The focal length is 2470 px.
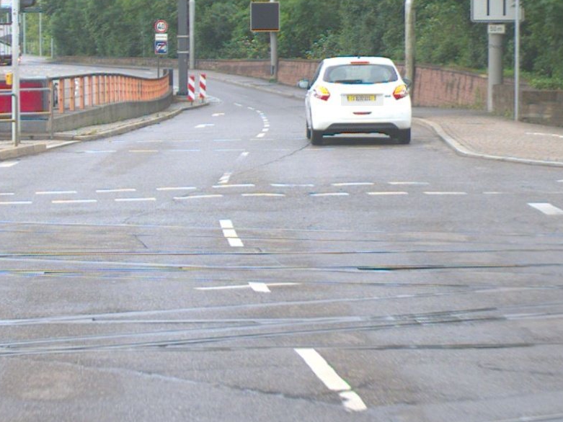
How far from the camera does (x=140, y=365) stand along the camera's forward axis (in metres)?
13.2

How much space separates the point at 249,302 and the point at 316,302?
463mm

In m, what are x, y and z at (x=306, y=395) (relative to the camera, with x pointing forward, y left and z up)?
(12.06, -0.12, -0.89)

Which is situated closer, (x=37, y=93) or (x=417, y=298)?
(x=417, y=298)

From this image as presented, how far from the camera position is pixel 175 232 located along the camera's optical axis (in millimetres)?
22670

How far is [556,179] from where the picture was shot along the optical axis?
29.5 m

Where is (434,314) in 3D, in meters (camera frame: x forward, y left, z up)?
(16.33, -1.01, -0.68)

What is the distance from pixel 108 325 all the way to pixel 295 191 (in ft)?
40.0

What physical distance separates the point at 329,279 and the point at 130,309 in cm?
248

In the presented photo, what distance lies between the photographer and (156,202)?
26.4 metres

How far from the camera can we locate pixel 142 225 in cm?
2356

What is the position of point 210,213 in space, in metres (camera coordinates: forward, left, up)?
(25.21, 0.73, -0.03)

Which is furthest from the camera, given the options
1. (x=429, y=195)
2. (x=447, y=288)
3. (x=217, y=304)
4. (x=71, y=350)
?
(x=429, y=195)

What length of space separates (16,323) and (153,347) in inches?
58.9

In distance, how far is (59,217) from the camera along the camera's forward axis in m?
24.6

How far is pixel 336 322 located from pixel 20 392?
4.12m

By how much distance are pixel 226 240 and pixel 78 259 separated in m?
2.23

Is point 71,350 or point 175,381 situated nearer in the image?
point 175,381

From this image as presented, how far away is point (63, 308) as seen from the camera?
1641 cm

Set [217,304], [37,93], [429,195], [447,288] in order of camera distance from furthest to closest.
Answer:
[37,93]
[429,195]
[447,288]
[217,304]

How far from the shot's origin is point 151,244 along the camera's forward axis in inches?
849

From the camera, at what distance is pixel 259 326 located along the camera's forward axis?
15.7 meters

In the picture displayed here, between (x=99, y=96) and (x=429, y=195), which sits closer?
(x=429, y=195)
